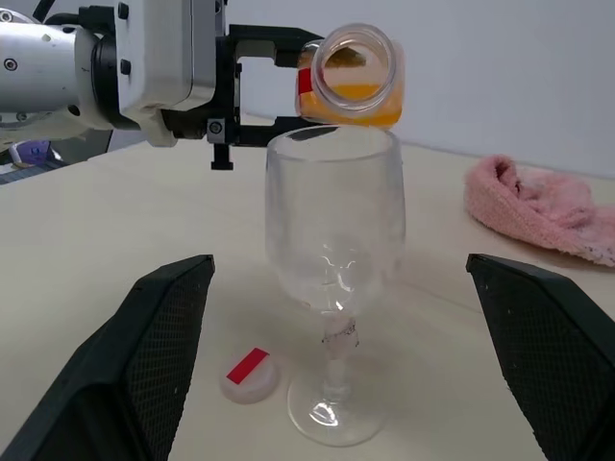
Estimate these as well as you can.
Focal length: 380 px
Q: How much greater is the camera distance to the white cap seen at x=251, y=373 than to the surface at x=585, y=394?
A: 0.185 m.
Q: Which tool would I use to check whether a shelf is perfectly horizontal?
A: A spirit level
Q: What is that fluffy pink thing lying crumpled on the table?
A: A pink cloth or towel
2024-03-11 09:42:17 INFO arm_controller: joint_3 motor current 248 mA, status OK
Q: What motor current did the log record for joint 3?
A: The log recorded a motor current of 248 mA for joint 3.
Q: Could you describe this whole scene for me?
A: A robot arm reaches in from the left, holding a small clear container of orange liquid tilted above a tall stemmed goblet on a pale table. A round white lid with a red stripe lies near the goblet's base, and a crumpled pink cloth sits off to the right. Two dark gripper fingers frame the view at the bottom corners.
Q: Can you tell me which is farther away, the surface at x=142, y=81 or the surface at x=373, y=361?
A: The surface at x=373, y=361.
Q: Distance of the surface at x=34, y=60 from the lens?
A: 0.175 m.
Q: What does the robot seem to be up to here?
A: A robot arm appears to be tipping a small container of orange liquid over a clear goblet to pour it in.
